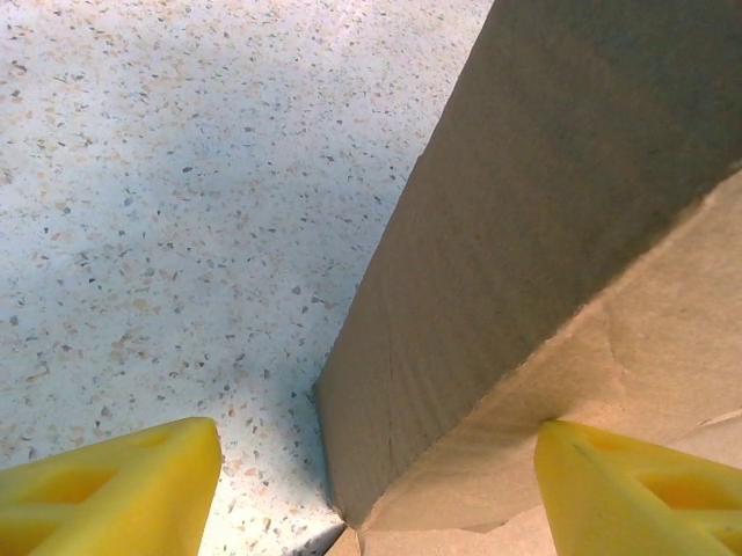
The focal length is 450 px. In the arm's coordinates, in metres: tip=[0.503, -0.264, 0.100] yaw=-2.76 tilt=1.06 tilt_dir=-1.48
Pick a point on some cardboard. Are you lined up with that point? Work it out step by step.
Cardboard: at (552, 277)
Where the gripper would land, going straight down: (271, 477)
Error right in the picture ~ 0.003 m
Error up in the picture ~ 0.015 m
Picture right, in the arm's axes = (cos(yaw), sin(yaw)) = (cos(-2.76), sin(-2.76)) = (-0.928, -0.372)
Picture up, in the arm's axes = (-sin(yaw), cos(yaw)) = (0.372, -0.928)
Move = error right * picture right + error up * picture up = 0.003 * (-0.928, -0.372) + 0.015 * (0.372, -0.928) = (0.003, -0.015) m
Goal = tip + move = (0.503, -0.264) + (0.003, -0.015) = (0.506, -0.279) m
Distance to move = sqrt(0.003**2 + (-0.015)**2) = 0.015 m
Lined up (within 0.02 m)? 0.015 < 0.02, so yes
